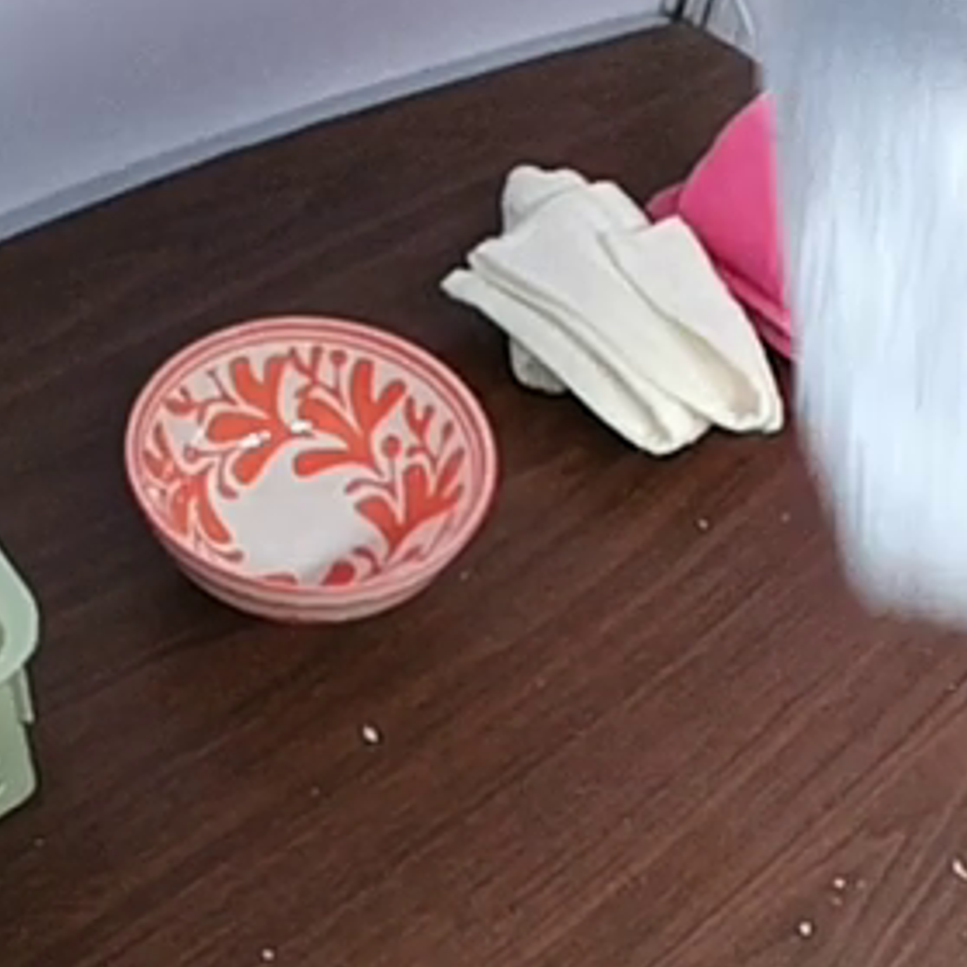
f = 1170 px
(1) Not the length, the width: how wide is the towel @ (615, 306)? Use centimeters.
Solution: 13.2
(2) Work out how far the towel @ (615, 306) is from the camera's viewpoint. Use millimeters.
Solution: 445
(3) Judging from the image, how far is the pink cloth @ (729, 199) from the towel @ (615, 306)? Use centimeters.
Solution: 10.1
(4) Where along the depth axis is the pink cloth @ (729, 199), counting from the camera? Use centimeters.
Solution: 49.4
